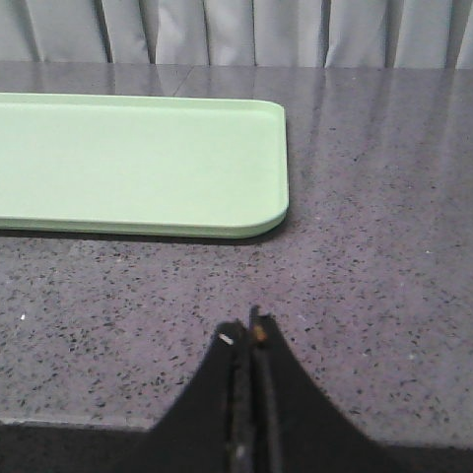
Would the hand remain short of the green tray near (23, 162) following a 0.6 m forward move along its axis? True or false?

false

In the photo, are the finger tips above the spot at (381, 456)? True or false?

true

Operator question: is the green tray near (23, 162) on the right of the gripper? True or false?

false

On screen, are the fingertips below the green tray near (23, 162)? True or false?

true

